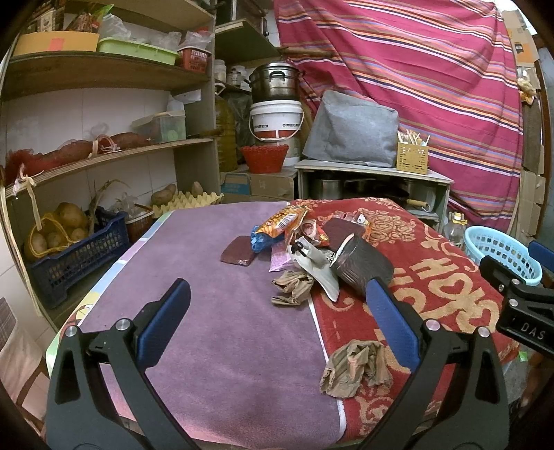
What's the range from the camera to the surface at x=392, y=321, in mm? Close to 77 millimeters.
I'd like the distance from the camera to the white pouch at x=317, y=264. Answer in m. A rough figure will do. It's roughly 0.27 meters from the lens.
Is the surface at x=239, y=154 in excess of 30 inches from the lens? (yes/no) Yes
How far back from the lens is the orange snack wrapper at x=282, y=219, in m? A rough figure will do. Close to 0.33 meters.
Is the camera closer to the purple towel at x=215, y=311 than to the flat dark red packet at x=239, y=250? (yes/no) Yes
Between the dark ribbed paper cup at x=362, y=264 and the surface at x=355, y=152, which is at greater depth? I think the surface at x=355, y=152.
